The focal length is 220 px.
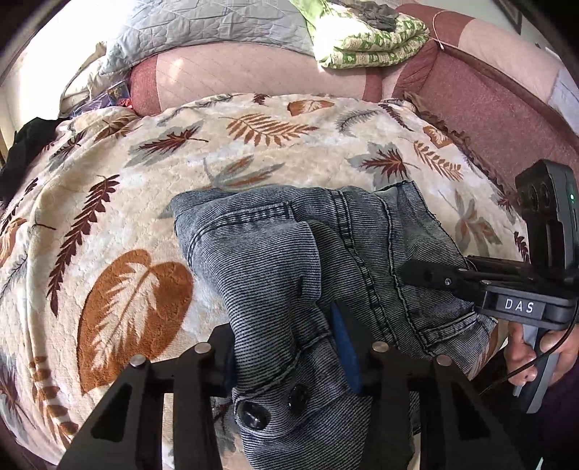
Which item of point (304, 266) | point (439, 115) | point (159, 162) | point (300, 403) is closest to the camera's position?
point (300, 403)

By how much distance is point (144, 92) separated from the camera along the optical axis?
39.2 centimetres

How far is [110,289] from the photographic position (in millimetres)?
159

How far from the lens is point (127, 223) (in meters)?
0.21

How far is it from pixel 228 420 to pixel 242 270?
11.6 cm

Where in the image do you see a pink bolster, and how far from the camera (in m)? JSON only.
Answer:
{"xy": [253, 72], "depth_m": 0.455}

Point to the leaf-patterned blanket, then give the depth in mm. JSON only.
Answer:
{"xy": [144, 180], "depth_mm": 252}

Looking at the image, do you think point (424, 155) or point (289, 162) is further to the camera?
point (424, 155)

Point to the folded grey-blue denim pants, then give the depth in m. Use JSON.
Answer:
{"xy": [289, 253], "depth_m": 0.115}

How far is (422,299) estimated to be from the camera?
13.7 cm

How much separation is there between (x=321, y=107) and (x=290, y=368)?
536 mm

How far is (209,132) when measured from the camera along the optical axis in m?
0.34

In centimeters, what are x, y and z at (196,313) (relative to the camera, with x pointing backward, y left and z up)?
(-16.2, 7.4, -5.2)

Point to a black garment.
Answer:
(25, 144)

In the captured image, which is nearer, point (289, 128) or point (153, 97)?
point (289, 128)

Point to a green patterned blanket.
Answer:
[366, 39]

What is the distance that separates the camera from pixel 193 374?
0.199 ft

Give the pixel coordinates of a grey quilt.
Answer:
[203,25]

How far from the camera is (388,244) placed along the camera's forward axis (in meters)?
0.15

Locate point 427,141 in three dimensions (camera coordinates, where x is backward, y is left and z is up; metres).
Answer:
(-0.439, -0.358, 0.275)

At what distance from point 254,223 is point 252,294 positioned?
0.152ft

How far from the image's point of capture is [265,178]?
27.4 centimetres

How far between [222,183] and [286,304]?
0.21 m
